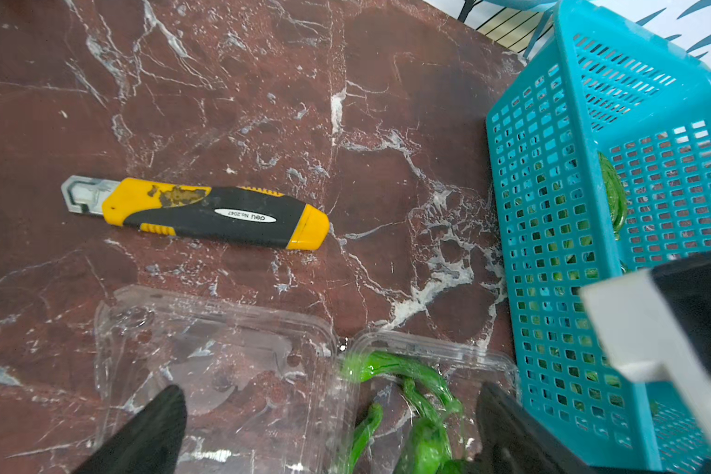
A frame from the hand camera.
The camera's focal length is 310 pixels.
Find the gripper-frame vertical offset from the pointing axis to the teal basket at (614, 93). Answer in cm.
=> up: 5.0
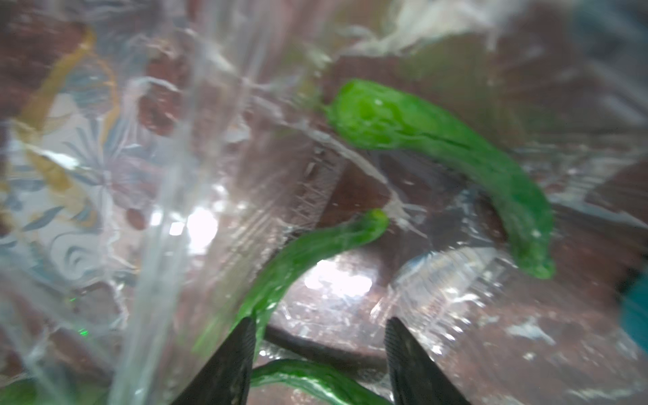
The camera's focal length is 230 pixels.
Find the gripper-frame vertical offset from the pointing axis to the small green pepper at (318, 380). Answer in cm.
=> down: 5.0
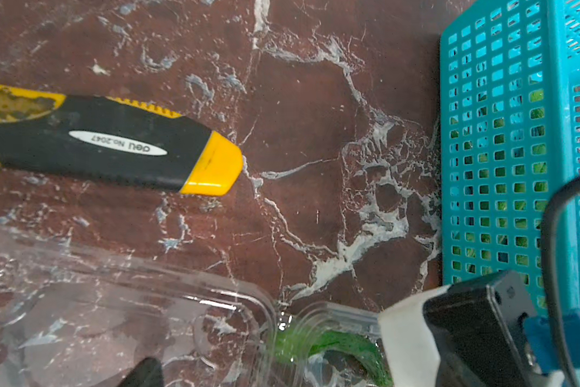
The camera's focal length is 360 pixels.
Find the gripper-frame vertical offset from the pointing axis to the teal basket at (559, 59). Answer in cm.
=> up: 4.4
